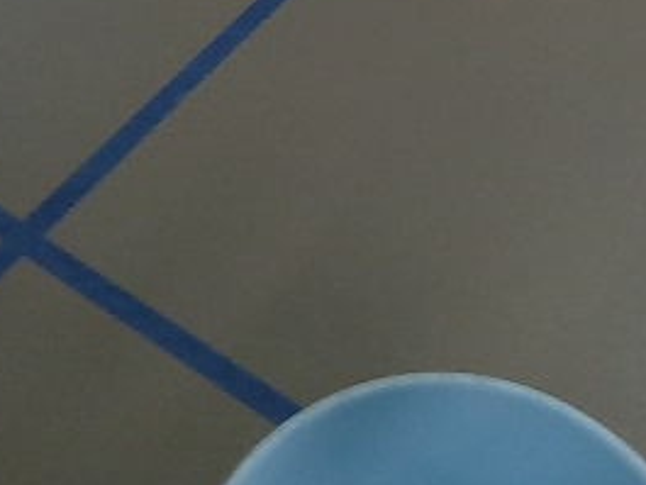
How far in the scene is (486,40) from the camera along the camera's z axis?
1.547 ft

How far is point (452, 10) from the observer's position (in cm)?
48.1

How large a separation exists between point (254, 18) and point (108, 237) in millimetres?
123

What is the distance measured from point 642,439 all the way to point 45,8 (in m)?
0.285

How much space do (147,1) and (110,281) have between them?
0.138 m

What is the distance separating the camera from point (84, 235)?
1.312ft

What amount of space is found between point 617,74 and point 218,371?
0.706 feet

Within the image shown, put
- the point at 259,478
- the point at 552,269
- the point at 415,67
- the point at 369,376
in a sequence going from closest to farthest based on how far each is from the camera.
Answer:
the point at 259,478 < the point at 369,376 < the point at 552,269 < the point at 415,67

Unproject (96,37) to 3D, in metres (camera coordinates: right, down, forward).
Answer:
(-0.092, -0.083, 0.453)

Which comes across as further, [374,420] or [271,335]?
[271,335]

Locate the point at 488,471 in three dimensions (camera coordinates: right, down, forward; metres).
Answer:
(0.026, 0.035, 0.177)

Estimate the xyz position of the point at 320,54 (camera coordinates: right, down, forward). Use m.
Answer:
(-0.001, -0.077, 0.459)

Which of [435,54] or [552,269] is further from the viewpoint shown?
[435,54]

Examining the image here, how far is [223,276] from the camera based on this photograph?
395 millimetres

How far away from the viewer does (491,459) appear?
176 millimetres

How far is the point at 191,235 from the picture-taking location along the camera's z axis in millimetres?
404

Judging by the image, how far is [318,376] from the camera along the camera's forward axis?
1.236 feet

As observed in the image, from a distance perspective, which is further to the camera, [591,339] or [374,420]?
[591,339]

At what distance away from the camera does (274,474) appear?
0.163 m

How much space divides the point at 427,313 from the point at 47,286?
13.0 cm

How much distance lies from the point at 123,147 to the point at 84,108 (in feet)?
0.081

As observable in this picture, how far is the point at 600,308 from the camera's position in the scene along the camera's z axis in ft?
1.314

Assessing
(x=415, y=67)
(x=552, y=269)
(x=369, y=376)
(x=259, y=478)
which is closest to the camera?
(x=259, y=478)
